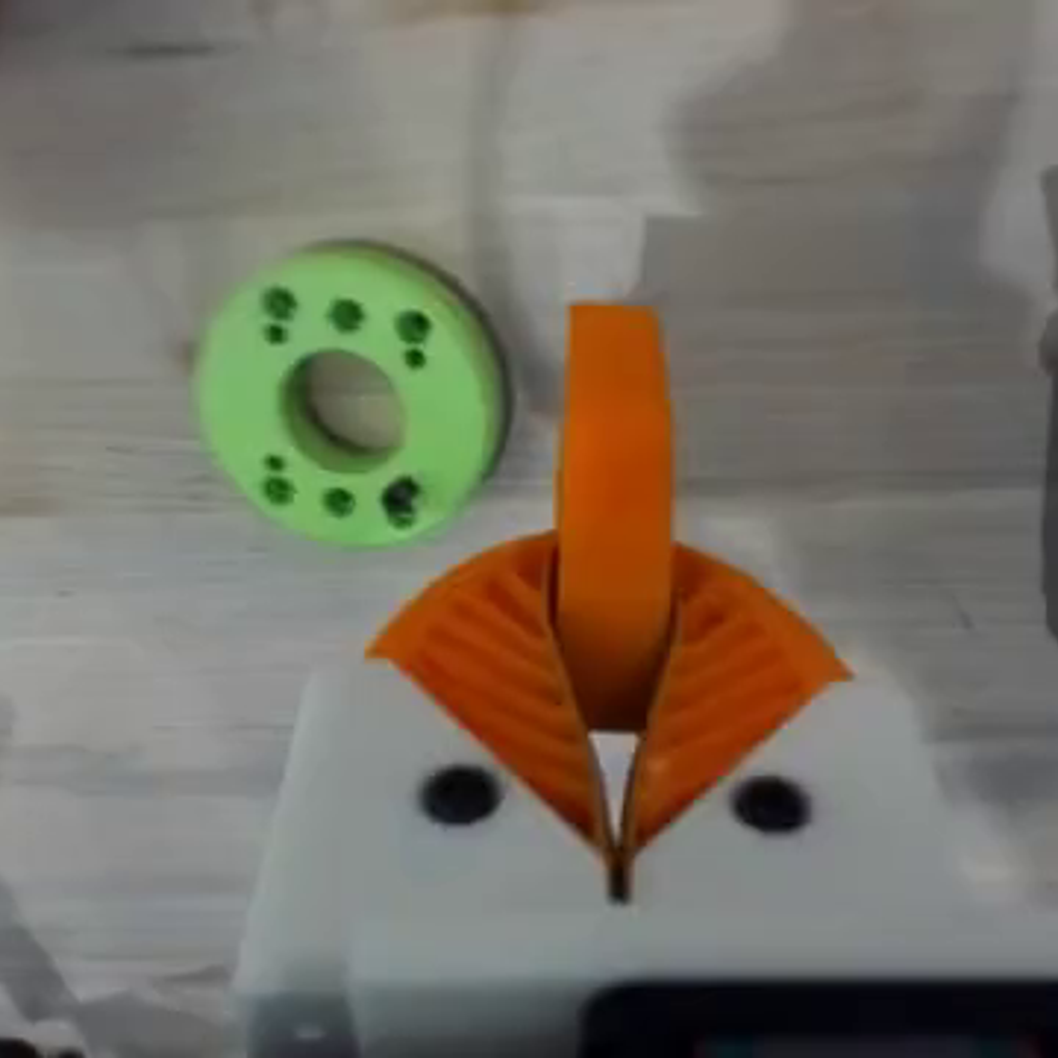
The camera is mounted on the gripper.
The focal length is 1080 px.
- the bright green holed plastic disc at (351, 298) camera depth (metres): 0.30
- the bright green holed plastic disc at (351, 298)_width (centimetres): 9
